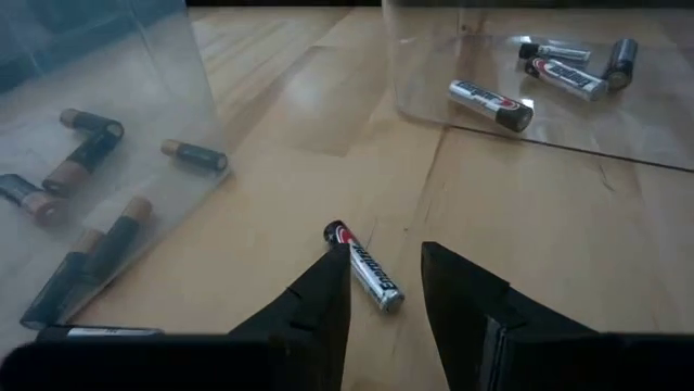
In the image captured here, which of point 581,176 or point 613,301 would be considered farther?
point 581,176

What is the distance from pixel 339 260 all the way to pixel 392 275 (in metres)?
0.053

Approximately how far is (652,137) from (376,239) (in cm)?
15.7

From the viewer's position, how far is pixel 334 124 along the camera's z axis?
0.223 metres

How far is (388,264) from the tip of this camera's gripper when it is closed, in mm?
34

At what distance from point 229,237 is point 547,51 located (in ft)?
0.807

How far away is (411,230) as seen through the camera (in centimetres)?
15.3

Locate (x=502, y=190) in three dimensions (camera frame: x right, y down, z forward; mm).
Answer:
(72, -4, 165)

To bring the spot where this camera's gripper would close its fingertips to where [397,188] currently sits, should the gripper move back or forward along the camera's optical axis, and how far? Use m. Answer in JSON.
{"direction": "forward", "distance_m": 0.065}

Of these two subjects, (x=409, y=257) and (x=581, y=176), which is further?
(x=581, y=176)

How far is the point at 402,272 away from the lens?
13.8 centimetres

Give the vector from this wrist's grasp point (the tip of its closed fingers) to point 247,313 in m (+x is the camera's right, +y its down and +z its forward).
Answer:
(-0.048, 0.024, 0.023)

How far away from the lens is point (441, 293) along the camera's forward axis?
8.6 centimetres

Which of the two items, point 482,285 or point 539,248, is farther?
point 539,248

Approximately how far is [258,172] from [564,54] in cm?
22.6

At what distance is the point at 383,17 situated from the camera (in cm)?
35.7

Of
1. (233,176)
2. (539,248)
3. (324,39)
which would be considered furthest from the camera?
(324,39)

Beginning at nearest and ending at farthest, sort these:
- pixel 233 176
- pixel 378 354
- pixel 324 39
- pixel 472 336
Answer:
pixel 472 336
pixel 378 354
pixel 233 176
pixel 324 39

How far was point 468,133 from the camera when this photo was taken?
201 millimetres

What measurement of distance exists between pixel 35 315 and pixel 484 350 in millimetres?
157

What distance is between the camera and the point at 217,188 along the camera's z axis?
0.190 meters

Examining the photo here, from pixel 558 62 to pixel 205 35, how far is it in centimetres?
34.7

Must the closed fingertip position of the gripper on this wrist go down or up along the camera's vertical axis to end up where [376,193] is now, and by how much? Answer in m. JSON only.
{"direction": "up", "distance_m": 0.021}

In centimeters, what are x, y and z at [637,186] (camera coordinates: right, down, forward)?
(13.1, -0.6, 15.8)

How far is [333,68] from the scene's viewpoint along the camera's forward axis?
284mm

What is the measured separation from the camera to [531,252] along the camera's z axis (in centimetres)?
13.9

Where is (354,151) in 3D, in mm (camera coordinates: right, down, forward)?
(3, -27, 200)
